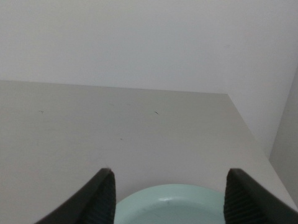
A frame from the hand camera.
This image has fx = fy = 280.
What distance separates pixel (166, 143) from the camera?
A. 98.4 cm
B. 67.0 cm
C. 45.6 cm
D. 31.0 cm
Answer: C
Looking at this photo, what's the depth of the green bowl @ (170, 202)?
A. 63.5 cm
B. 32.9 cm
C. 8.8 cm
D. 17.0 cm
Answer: B
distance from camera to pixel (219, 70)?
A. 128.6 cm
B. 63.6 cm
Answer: B
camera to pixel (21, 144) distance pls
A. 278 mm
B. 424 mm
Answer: B
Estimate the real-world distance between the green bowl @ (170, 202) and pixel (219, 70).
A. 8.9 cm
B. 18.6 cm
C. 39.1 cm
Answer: C
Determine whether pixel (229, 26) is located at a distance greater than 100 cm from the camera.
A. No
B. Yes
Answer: A
